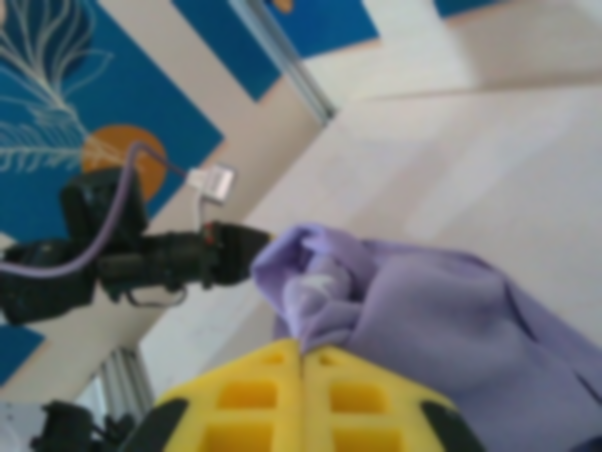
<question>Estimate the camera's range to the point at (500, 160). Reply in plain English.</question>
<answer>18.5 in from the camera.</answer>
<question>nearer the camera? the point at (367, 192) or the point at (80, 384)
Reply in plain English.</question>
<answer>Going with the point at (367, 192).</answer>
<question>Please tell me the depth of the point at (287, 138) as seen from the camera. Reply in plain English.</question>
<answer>Maybe 35.8 in.</answer>
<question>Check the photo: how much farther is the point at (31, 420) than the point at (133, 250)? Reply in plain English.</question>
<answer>The gap is 2.8 in.</answer>
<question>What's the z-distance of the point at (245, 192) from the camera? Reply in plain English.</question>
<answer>34.4 in.</answer>
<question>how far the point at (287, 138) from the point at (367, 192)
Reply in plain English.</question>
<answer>Roughly 14.8 in.</answer>
